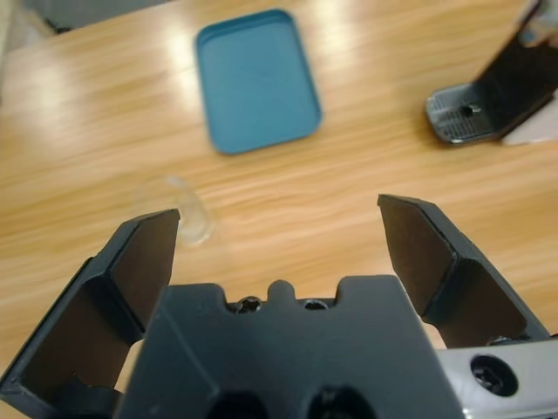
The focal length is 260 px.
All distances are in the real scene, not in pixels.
[INFO] point <325, 133> → point <61, 266> length: 42.8 cm
[INFO] distant one of point <424, 267>, point <225, 35>: point <225, 35>
[INFO] extra depth of point <296, 18> over point <61, 266>: 6.2 cm
[INFO] real distance point <476, 242> to point <225, 35>: 49.7 cm
[INFO] point <476, 242> z distance from camera: 33.3 cm
[INFO] depth at point <355, 149>: 37.3 cm
[INFO] point <424, 267> / point <296, 18> distance: 49.6 cm
[INFO] point <325, 133> distance from lens: 38.3 cm
